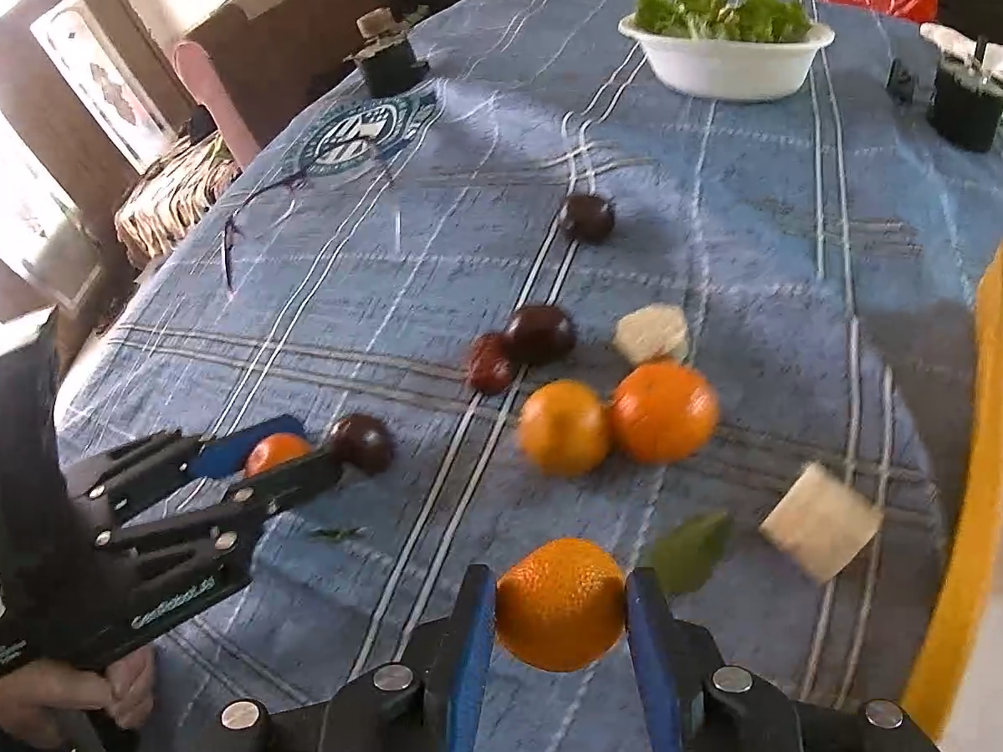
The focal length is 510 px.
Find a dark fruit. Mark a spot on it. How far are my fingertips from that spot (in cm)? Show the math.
Where the fingertips would meet: at (559, 588), depth ~ 12.9 cm
Dark fruit: at (542, 335), depth ~ 20.6 cm
Ahead = object depth - fingertip depth = 20.6 - 12.9 = 7.7 cm
Right of the fingertips ~ -0.6 cm
Down from the fingertips ~ -8.2 cm
Straight-line distance = sqrt(ahead**2 + right**2 + down**2) = sqrt(7.7**2 + (-0.6)**2 + (-8.2)**2) = 11.3 cm
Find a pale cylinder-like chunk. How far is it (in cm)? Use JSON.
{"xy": [821, 520], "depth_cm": 14.5}
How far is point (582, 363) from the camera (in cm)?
21.7
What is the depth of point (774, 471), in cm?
17.9
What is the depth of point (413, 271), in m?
0.27
